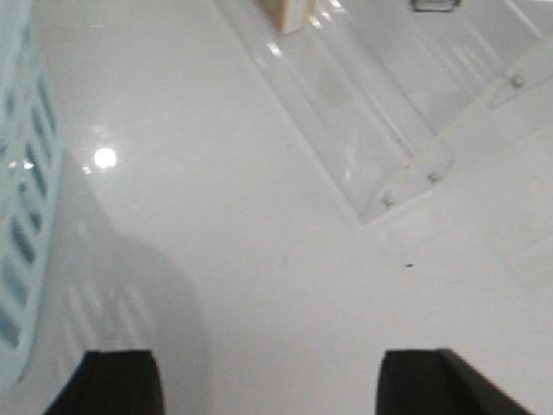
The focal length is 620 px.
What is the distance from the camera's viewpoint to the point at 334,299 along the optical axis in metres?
0.34

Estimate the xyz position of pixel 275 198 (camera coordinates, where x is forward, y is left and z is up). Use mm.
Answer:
(370, 0, 6)

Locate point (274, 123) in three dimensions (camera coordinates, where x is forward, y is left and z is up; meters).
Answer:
(0.392, 0.001, 0.053)

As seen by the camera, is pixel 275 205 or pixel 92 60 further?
pixel 92 60

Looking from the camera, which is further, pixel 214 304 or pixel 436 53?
pixel 436 53

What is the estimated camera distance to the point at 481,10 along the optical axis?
0.44 m

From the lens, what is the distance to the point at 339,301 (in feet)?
1.13

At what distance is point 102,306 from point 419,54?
0.849 feet

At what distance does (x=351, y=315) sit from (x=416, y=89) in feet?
0.52

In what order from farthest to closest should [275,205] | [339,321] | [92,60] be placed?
[92,60] > [275,205] > [339,321]

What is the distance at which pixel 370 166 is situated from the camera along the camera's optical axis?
15.01 inches

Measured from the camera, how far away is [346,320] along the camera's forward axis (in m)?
0.34

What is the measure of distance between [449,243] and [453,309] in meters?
0.04

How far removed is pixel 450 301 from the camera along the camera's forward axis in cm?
34.6

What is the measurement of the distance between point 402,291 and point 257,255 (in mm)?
84

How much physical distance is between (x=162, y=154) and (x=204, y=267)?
0.08 meters

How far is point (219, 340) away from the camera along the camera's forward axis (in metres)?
0.33

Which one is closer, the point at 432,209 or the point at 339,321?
the point at 339,321

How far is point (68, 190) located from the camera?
0.36 meters

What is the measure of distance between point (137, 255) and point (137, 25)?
16.8cm

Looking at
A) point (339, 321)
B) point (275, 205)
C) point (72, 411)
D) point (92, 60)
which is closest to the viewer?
point (72, 411)

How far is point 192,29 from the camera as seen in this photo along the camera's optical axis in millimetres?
423

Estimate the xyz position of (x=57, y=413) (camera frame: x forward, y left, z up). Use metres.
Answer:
(0.091, 0.033, -0.031)
